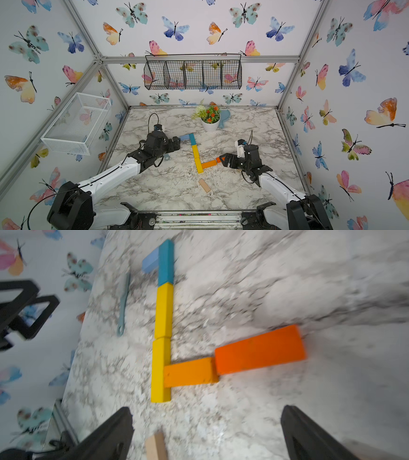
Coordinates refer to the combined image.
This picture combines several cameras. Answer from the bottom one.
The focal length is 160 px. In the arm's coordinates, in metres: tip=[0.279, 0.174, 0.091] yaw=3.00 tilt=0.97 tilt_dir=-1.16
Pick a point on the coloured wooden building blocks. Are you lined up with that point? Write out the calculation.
Coloured wooden building blocks: pixel (164, 308)
Spot straight below the gripper: (256, 403)
Gap right in the picture ~ -0.142 m
Gap up in the picture ~ 0.128 m
Picture right, in the arm's axes = (cos(yaw), sin(yaw)) = (cos(3.00), sin(3.00)) = (-0.990, 0.141)
Picture up, in the arm's axes = (-sin(yaw), cos(yaw)) = (-0.141, -0.990)
Move = gap right * picture right + gap up * picture up = -0.142 * (-0.990, 0.141) + 0.128 * (-0.141, -0.990) = (0.123, -0.147) m
New position = tip + move = (0.279, 0.174) + (0.123, -0.147) = (0.402, 0.027) m
Distance to move = sqrt(0.123**2 + (-0.147)**2) = 0.192 m
Lined up (within 0.02 m)? 0.192 >= 0.02, so no
